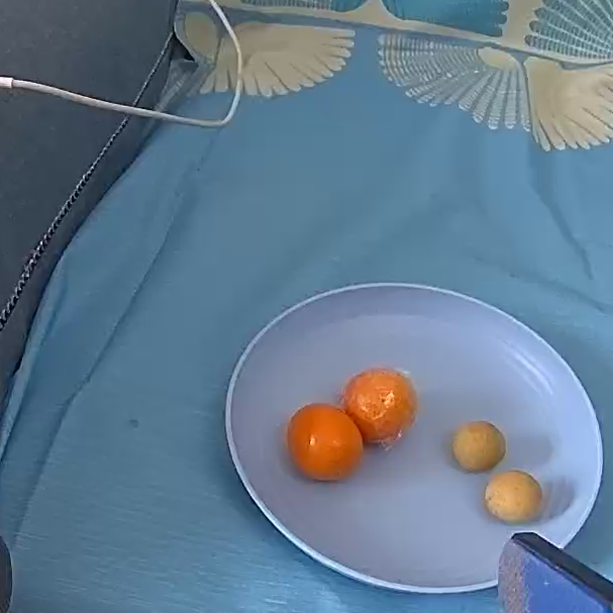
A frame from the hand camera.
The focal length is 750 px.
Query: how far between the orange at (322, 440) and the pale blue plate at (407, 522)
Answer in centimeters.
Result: 5.8 centimeters.
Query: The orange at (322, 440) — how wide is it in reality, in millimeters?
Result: 36 millimeters.
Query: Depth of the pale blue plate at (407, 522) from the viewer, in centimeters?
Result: 35.7 centimeters.
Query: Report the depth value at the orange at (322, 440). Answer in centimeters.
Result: 35.9 centimeters.
